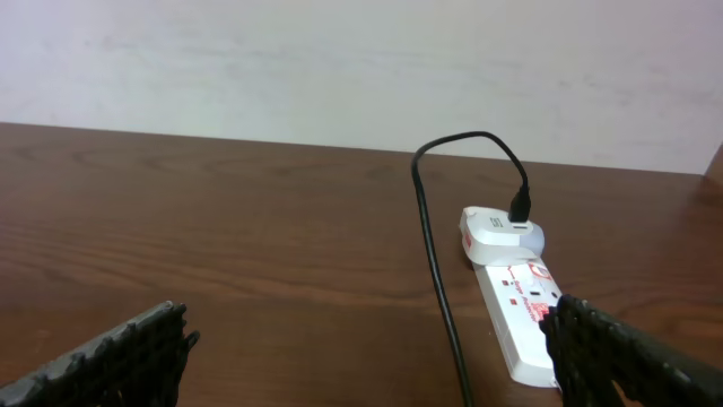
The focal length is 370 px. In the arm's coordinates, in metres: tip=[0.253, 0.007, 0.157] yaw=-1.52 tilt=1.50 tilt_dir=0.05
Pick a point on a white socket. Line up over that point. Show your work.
White socket: pixel (522, 311)
Spot straight below the gripper: below the picture
Error right in the picture ≈ 0.131 m
Error up in the picture ≈ 0.142 m
Picture right, in the arm's axes = (cos(yaw), sin(yaw)) = (cos(-1.52), sin(-1.52)) = (0.051, -0.999)
Picture up, in the arm's axes = (-sin(yaw), cos(yaw)) = (0.999, 0.051)
Move = error right * picture right + error up * picture up = 0.131 * (0.051, -0.999) + 0.142 * (0.999, 0.051) = (0.149, -0.124) m
New position = tip + move = (0.253, 0.007) + (0.149, -0.124) = (0.402, -0.117) m
Distance to move = sqrt(0.149^2 + (-0.124)^2) = 0.194 m
Already lined up (within 0.02 m)? 0.194 >= 0.02, so no
